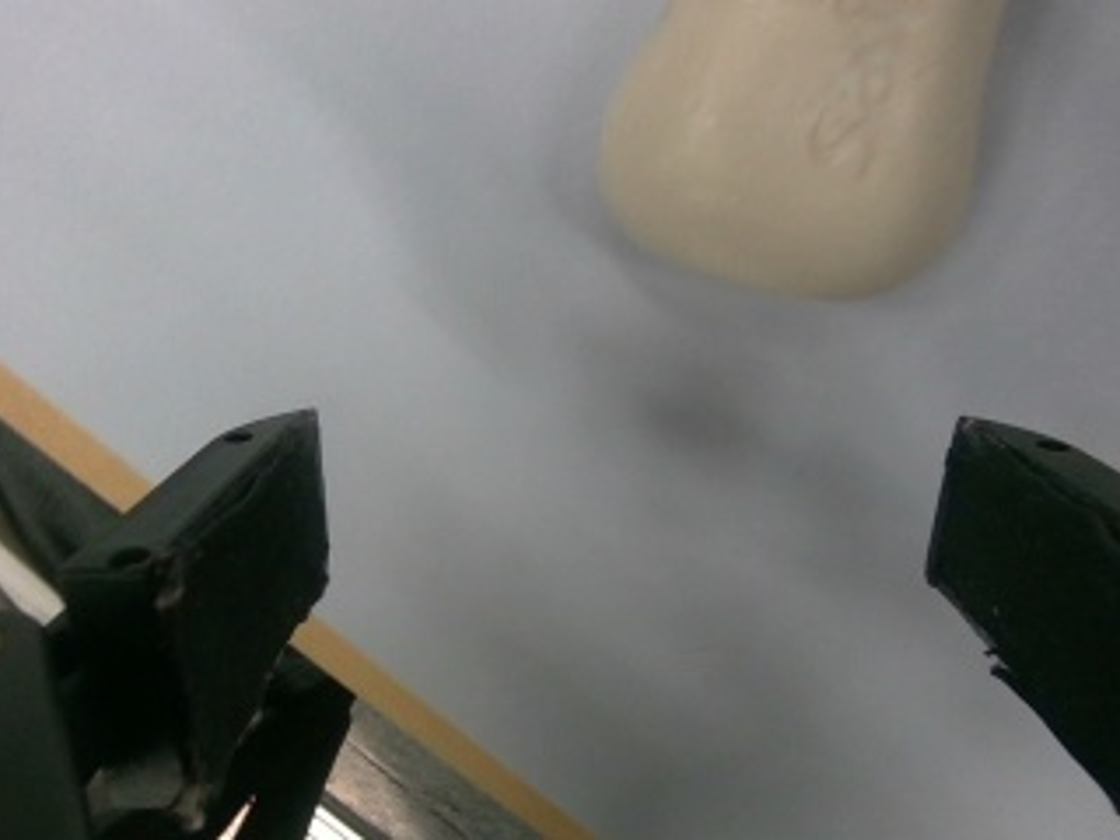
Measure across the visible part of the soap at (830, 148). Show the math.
Physical size ≈ 4.8 cm
Endpoints: (603, 148), (974, 148)
Size in the image = 974 - 603 = 371 px
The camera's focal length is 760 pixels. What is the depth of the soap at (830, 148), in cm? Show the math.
Distance = focal length · physical size / size in the image = 760 · 4.8 / 371 = 9.8 cm
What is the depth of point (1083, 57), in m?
0.114
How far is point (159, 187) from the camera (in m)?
0.142
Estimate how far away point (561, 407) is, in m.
0.148
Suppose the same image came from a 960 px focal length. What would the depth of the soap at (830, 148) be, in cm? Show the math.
Distance = focal length · physical size / size in the image = 960 · 4.8 / 371 = 12.4 cm
